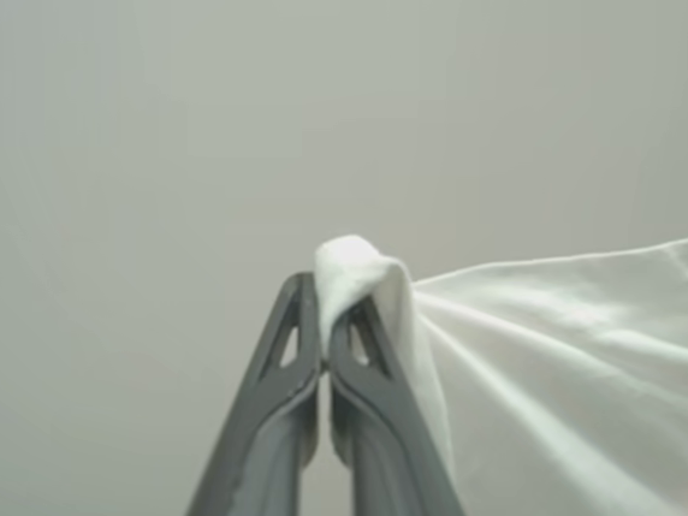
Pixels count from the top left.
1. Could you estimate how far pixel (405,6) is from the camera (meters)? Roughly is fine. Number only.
0.58
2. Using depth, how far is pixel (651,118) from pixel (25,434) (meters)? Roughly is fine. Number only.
0.75
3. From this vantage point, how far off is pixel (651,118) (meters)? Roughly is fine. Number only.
0.67
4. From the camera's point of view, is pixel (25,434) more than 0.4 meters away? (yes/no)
yes
